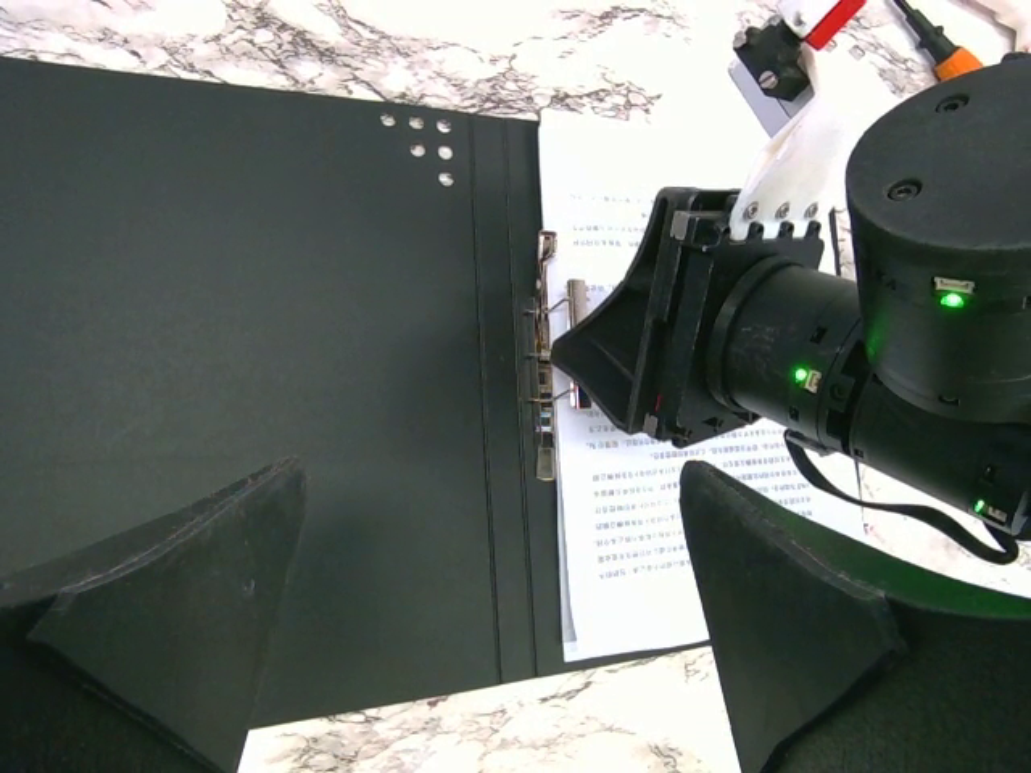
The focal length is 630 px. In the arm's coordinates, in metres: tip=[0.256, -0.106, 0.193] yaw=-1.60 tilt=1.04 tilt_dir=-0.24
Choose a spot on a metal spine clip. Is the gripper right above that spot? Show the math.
Metal spine clip: pixel (542, 398)
Going straight down, the gripper lands at: (391, 475)
Offset right in the picture ≈ 0.080 m
Offset up in the picture ≈ 0.041 m
Picture right, in the arm's axes = (cos(yaw), sin(yaw)) = (cos(-1.60), sin(-1.60)) = (-0.029, -1.000)
Picture up, in the arm's axes = (-sin(yaw), cos(yaw)) = (1.000, -0.029)
Move = offset right × picture right + offset up × picture up = 0.080 × (-0.029, -1.000) + 0.041 × (1.000, -0.029) = (0.039, -0.081) m
New position = tip + move = (0.256, -0.106) + (0.039, -0.081) = (0.295, -0.187) m
Distance to move = √(0.039² + (-0.081)²) = 0.090 m
Lined up (within 0.02 m)? 0.090 ≥ 0.02, so no
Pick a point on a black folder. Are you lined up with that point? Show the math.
Black folder: pixel (255, 277)
Going straight down, the gripper lands at: (391, 475)
Offset right in the picture ≈ -0.068 m
Offset up in the picture ≈ 0.095 m
Picture right, in the arm's axes = (cos(yaw), sin(yaw)) = (cos(-1.60), sin(-1.60)) = (-0.029, -1.000)
Picture up, in the arm's axes = (-sin(yaw), cos(yaw)) = (1.000, -0.029)
Move = offset right × picture right + offset up × picture up = -0.068 × (-0.029, -1.000) + 0.095 × (1.000, -0.029) = (0.097, 0.065) m
New position = tip + move = (0.256, -0.106) + (0.097, 0.065) = (0.353, -0.041) m
Distance to move = √(0.097² + 0.065²) = 0.117 m
Lined up (within 0.02 m)? 0.117 ≥ 0.02, so no
